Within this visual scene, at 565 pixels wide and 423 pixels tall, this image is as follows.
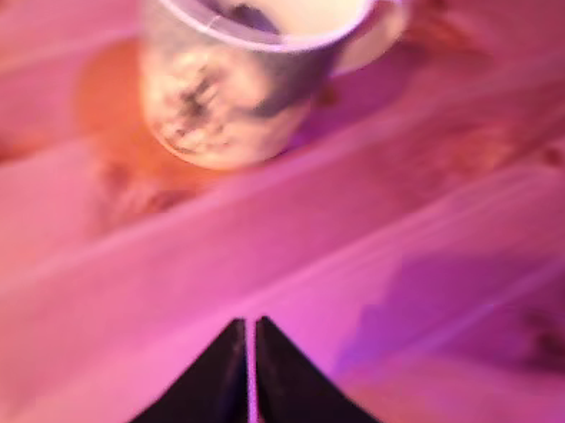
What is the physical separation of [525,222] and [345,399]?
0.234 metres

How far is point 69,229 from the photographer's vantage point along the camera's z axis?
243mm

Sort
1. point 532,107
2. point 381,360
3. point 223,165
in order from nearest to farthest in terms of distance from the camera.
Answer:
point 381,360 → point 223,165 → point 532,107

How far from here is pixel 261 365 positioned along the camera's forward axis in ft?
0.349

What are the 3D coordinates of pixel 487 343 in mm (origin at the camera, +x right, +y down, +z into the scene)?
(80, 52, 267)

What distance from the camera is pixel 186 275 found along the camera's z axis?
0.809 ft

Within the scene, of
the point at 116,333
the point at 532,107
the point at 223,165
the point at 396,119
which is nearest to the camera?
the point at 116,333

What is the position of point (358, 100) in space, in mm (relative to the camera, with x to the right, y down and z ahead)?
(37, -54, 317)

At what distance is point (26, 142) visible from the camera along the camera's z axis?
257 mm

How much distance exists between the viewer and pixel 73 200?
249 mm

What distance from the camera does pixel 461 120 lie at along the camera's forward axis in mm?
328

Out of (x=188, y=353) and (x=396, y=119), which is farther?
(x=396, y=119)

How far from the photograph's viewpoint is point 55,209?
0.245 m

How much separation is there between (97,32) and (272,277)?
0.473 feet

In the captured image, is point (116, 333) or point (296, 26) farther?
point (296, 26)

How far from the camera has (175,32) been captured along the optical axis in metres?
0.216

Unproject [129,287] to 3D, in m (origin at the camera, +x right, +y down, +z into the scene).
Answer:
(-0.057, 0.029, 0.238)

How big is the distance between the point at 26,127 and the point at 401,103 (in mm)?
177

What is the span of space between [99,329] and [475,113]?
214 mm

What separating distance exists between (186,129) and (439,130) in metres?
0.132

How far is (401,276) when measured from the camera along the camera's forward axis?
0.272 m

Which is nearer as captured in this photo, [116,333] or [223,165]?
[116,333]

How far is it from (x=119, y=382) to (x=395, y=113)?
18.3 centimetres
